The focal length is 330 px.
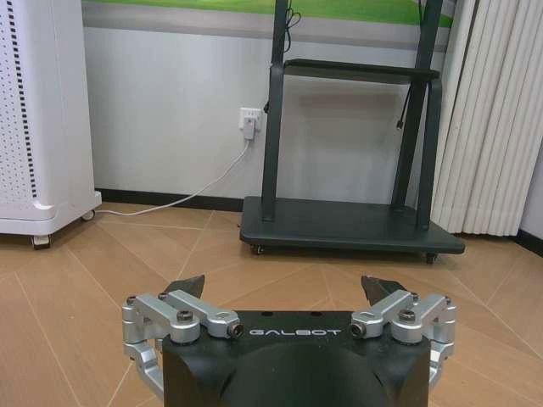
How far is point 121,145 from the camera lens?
136.7cm

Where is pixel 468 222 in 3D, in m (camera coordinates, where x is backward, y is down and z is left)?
(-1.276, 0.068, -0.781)

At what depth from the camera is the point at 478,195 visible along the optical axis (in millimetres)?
1247

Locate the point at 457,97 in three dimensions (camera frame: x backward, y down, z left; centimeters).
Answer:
(-116.1, -37.8, -67.2)

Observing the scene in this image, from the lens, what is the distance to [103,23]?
1236 millimetres

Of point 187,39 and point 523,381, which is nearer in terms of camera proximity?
point 523,381

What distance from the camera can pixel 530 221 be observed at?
1.250 m

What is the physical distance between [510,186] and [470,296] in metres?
0.594

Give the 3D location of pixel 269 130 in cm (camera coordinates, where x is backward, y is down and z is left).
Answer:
(-105.7, -23.9, -0.7)

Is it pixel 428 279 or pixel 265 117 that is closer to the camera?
pixel 428 279

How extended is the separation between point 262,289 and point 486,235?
3.496 feet

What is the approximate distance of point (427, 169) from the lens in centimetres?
108.5

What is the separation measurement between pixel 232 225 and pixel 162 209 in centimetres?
33.8

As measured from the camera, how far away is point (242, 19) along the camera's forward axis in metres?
1.229

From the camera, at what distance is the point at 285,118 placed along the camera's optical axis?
1321mm

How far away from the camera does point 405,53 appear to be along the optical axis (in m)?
1.256

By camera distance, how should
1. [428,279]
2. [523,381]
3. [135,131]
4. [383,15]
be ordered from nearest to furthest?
[523,381], [428,279], [383,15], [135,131]

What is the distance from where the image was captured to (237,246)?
1.090 meters

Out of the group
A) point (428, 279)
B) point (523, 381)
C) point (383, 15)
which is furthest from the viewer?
point (383, 15)

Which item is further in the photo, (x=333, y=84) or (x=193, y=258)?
(x=333, y=84)

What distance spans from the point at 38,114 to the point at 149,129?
1.707 ft

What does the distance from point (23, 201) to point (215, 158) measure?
0.684 meters

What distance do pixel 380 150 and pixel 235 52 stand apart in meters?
0.694
